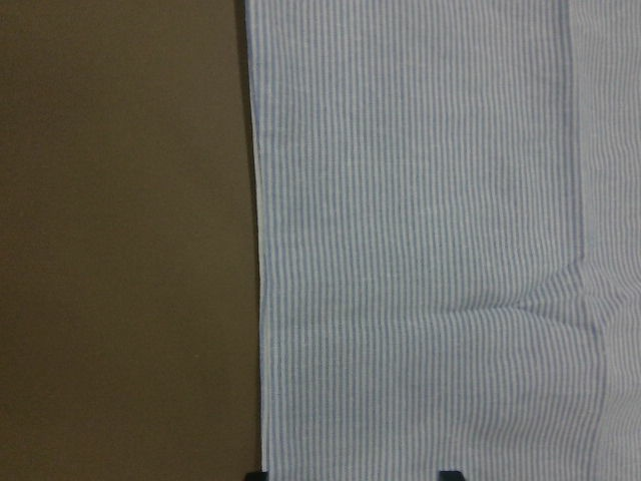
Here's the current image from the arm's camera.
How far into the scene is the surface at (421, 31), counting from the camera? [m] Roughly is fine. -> ~0.18 m
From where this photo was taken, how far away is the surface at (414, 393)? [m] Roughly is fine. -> ~0.18 m
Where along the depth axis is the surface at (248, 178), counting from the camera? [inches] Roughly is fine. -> ~7 in
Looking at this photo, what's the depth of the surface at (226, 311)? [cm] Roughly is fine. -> ~16 cm
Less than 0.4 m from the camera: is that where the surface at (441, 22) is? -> Yes
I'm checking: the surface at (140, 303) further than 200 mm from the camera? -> No
